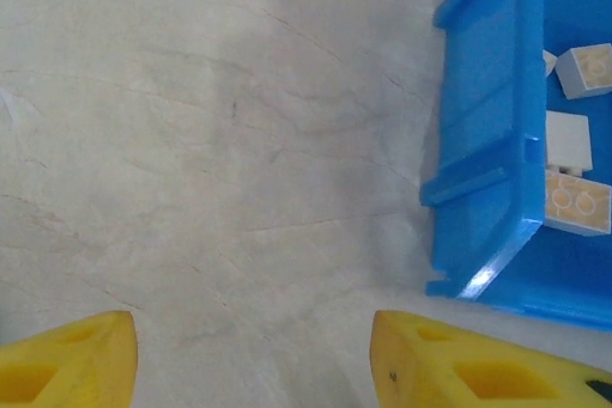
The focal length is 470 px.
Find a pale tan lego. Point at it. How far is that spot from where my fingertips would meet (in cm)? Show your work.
Where the fingertips would meet: at (253, 337), depth ≈ 9.3 cm
Pale tan lego: at (580, 205), depth ≈ 29.5 cm
Forward = object depth − fingertip depth = 29.5 − 9.3 = 20.2 cm
Right of the fingertips ≈ 20.9 cm
Down from the fingertips ≈ -0.6 cm
Straight-line distance = √(forward² + right² + down²) = √(20.2² + 20.9² + (-0.6)²) = 29.1 cm
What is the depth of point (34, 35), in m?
0.321
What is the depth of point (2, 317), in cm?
27.3
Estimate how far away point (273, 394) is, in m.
0.275
